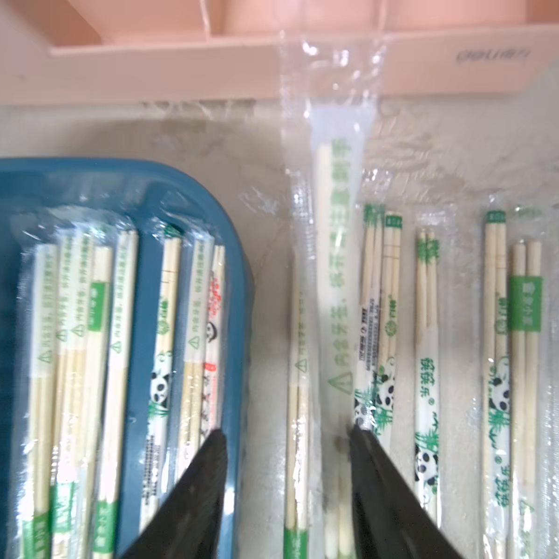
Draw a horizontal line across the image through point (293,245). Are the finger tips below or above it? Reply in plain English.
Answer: In the image, the finger tips are below point (293,245).
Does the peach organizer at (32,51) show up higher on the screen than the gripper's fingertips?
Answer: Yes.
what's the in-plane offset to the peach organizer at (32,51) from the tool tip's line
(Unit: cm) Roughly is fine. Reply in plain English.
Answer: Slide 13 centimetres to the left and 11 centimetres up.
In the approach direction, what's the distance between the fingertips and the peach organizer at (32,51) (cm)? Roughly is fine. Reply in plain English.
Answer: Approx. 12 centimetres.
